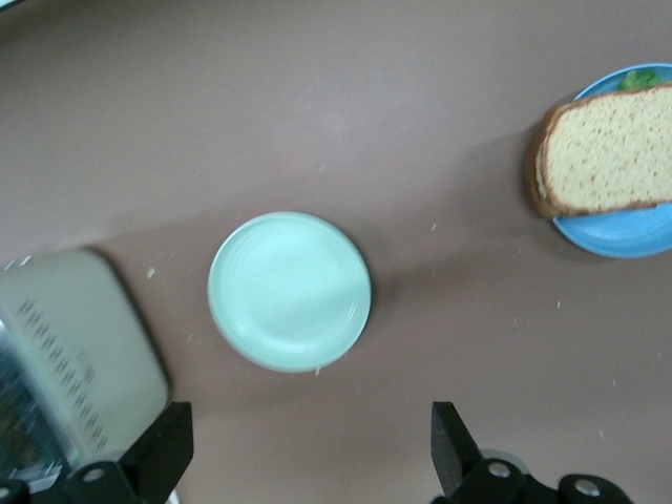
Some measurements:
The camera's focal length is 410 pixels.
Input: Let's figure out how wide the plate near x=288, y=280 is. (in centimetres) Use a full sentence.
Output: The span of the plate near x=288, y=280 from edge to edge is 19.9 cm.
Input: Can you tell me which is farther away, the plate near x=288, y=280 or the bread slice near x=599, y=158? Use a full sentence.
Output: Of the two, the plate near x=288, y=280 and the bread slice near x=599, y=158, the farther is the plate.
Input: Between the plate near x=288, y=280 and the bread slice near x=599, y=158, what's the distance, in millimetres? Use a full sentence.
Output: distance from the plate near x=288, y=280 to the bread slice near x=599, y=158 is roughly 359 mm
